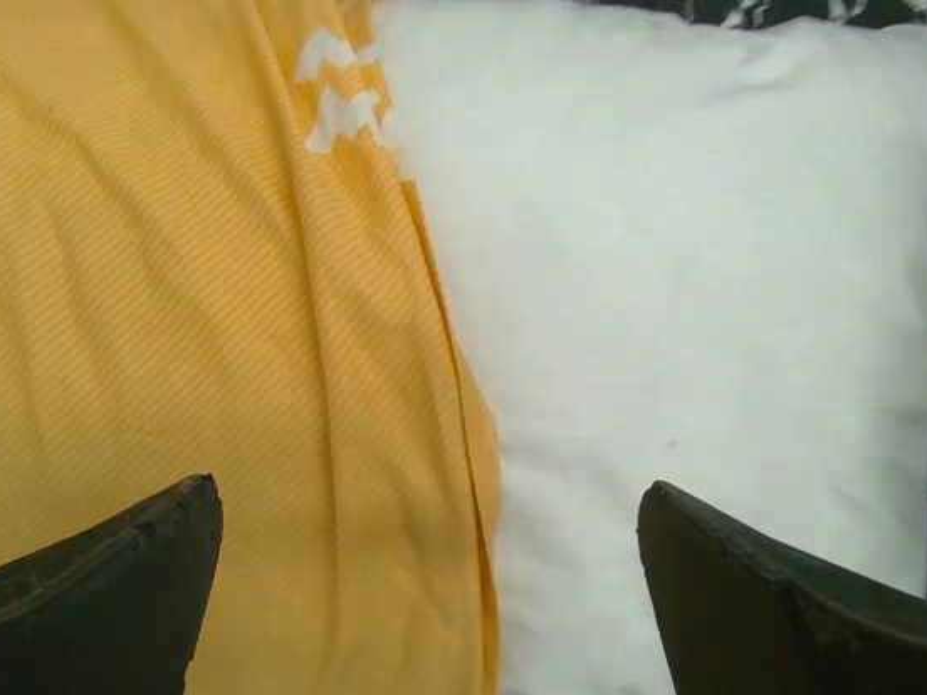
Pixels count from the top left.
If I wanted my jaws lined up with the pillow located at (x=699, y=303), how far would I slide sideways?
=> right: 0.085 m
State whether the pillowcase located at (x=44, y=252) appears left or right of the gripper.
=> left
How far ahead of your fingertips is the pillow located at (x=699, y=303), counting only the way the gripper faces?
=> 0.091 m
how far ahead of the gripper tips is the pillowcase located at (x=44, y=252) along its axis
=> 0.085 m
